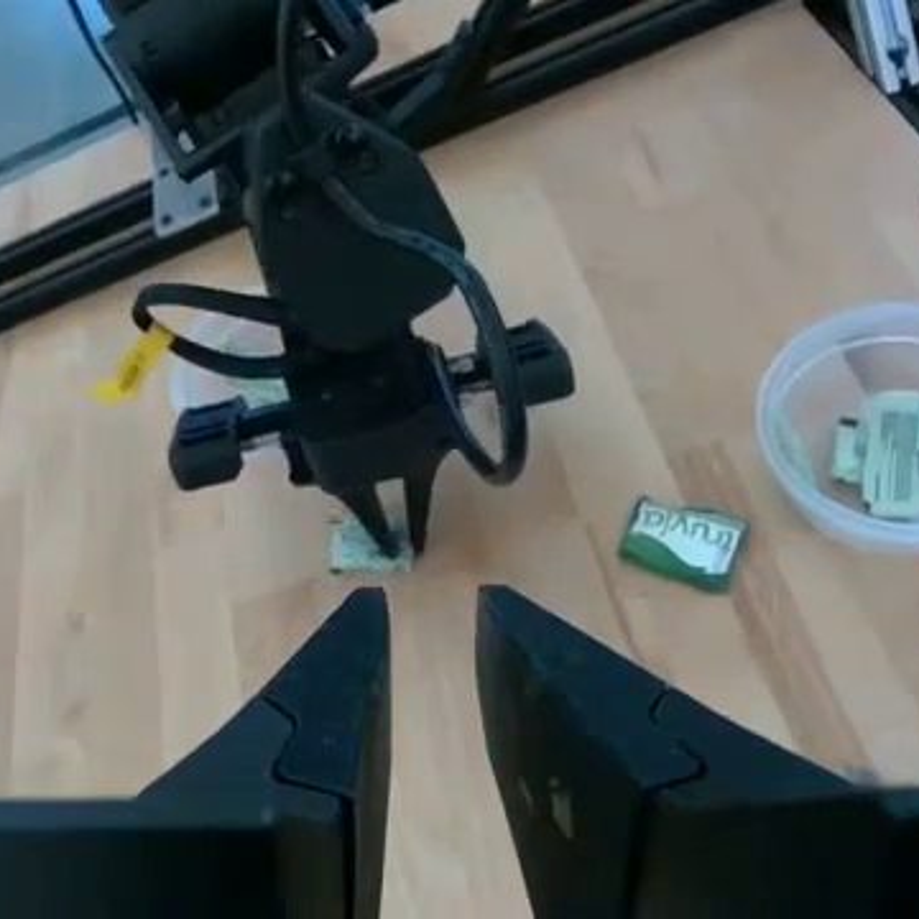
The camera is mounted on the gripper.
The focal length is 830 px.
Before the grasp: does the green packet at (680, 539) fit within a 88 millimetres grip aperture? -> yes
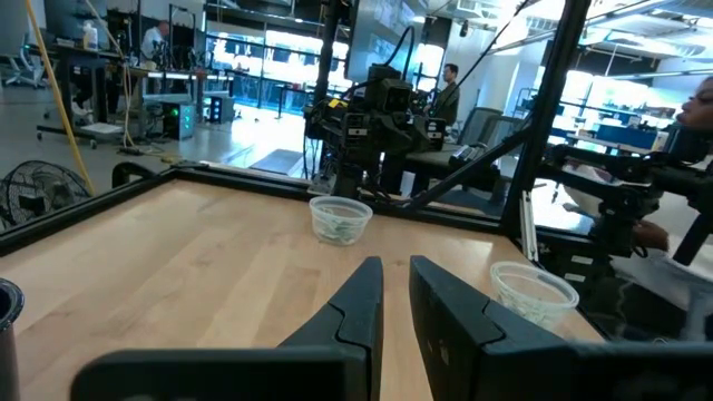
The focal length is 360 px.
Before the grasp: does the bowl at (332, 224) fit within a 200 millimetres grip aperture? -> yes
